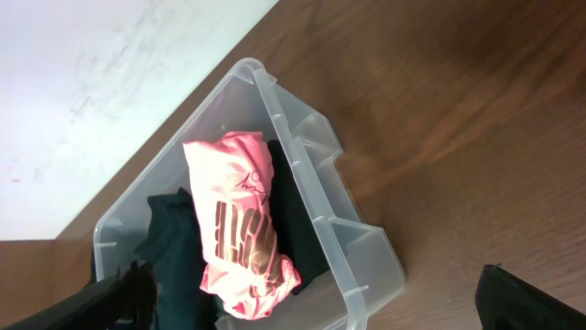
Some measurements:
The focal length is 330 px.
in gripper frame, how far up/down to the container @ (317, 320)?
down: 25 cm
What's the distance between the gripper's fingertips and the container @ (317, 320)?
32 cm
